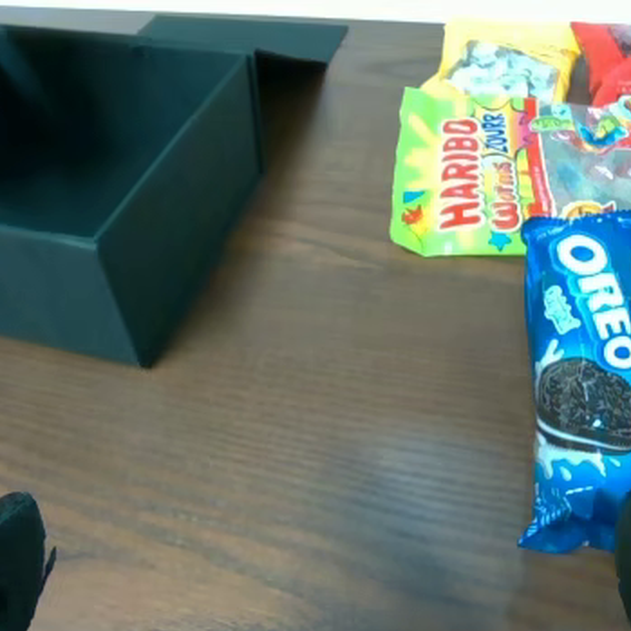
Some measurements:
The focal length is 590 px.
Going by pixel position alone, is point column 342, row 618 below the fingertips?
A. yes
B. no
A
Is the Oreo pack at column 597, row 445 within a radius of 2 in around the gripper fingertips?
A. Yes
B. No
B
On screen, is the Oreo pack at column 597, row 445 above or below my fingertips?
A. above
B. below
A
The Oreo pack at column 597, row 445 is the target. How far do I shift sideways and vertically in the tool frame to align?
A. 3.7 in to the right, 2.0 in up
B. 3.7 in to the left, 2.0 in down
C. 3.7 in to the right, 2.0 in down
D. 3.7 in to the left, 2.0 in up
C
